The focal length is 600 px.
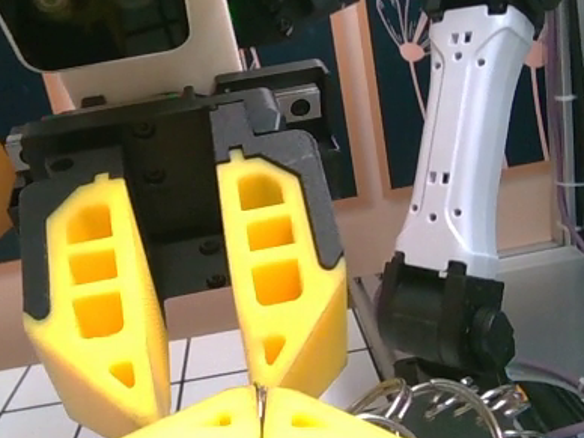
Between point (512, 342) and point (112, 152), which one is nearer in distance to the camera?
point (112, 152)

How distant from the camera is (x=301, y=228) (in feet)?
0.459

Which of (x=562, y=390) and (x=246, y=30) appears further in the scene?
(x=562, y=390)

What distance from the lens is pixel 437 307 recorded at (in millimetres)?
424

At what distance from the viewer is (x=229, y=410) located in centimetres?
8.4

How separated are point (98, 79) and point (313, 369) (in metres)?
0.109

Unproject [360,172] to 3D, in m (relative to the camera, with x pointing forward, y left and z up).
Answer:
(0.753, -0.085, 0.059)

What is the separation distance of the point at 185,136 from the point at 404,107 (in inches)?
23.59

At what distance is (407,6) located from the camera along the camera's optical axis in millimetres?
694

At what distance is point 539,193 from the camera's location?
784 mm

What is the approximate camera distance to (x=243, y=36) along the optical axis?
0.849ft

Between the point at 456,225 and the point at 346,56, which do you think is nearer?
the point at 456,225

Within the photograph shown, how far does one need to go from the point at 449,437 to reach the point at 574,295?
0.981ft

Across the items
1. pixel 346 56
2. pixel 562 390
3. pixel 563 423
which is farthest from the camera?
pixel 346 56

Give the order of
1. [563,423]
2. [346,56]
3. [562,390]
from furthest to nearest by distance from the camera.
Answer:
[346,56] > [562,390] > [563,423]

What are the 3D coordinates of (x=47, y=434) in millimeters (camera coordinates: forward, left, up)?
(577, 242, -213)

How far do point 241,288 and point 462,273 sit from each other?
1.033 feet

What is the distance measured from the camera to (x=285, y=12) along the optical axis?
0.254m

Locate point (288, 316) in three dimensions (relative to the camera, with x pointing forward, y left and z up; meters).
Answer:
(0.127, 0.001, -0.021)

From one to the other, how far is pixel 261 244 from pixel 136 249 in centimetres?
2.9

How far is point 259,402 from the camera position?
3.37 inches

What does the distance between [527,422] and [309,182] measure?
1.418 ft

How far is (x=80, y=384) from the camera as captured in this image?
0.395 feet
